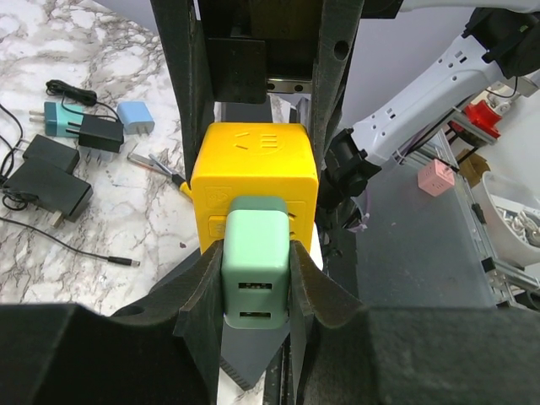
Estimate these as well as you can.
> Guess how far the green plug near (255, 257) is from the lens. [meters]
Roughly 0.122 meters from the viewpoint.
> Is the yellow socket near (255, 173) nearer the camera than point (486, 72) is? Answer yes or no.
yes
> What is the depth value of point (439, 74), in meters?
That's 0.425 meters.
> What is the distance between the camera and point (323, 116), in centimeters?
Point (323, 116) sits about 18.1 centimeters away.
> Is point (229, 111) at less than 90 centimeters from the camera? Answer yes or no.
yes
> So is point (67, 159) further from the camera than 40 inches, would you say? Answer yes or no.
no
